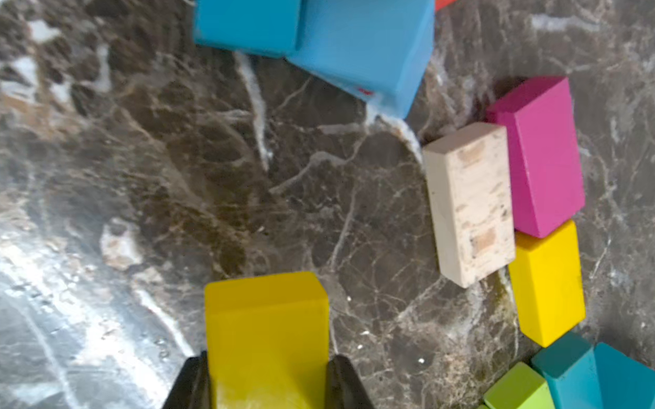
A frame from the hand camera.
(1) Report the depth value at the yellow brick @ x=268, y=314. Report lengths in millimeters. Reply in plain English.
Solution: It's about 83 millimetres away.
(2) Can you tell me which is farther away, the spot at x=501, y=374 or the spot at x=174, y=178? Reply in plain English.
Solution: The spot at x=501, y=374 is further.
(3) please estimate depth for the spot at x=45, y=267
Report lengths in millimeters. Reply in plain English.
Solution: Close to 99 millimetres.
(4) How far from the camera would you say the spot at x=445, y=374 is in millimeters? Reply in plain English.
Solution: Around 201 millimetres.
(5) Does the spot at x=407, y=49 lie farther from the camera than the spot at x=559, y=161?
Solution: No.
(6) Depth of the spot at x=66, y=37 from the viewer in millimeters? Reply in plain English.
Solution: It's about 84 millimetres away.
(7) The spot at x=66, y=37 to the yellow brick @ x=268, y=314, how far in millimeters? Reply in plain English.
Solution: My estimate is 90 millimetres.
